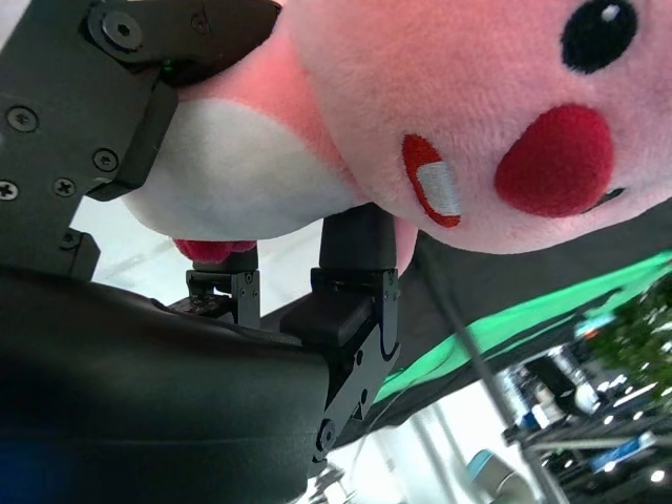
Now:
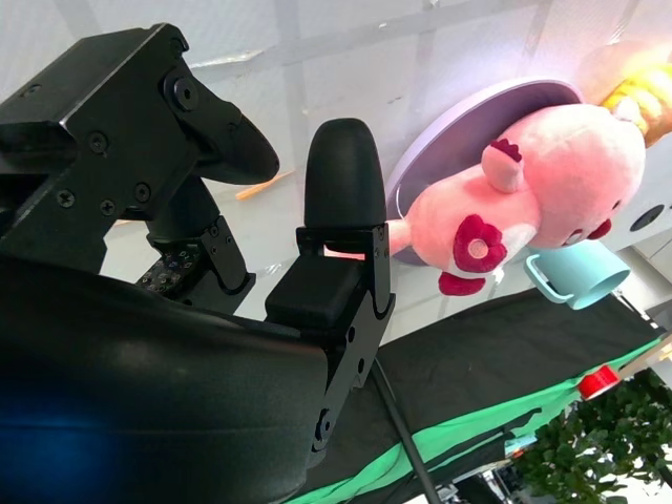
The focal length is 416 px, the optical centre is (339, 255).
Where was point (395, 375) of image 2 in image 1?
[446, 262]
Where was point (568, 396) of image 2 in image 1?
[657, 272]
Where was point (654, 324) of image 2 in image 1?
out of view
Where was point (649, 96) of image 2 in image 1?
out of view
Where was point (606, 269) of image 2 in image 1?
out of view
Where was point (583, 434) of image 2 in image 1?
[663, 309]
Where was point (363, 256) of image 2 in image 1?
moved
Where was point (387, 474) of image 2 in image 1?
[443, 364]
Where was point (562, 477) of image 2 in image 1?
[637, 350]
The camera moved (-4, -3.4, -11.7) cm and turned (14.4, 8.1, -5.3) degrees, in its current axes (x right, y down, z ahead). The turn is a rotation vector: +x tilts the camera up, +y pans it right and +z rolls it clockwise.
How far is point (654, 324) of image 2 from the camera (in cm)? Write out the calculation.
Match in image 1: out of view, so can't triangulate
Estimated depth ≈ 99.0 cm
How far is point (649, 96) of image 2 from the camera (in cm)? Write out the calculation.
Match in image 1: out of view, so can't triangulate
Estimated depth ≈ 34.0 cm
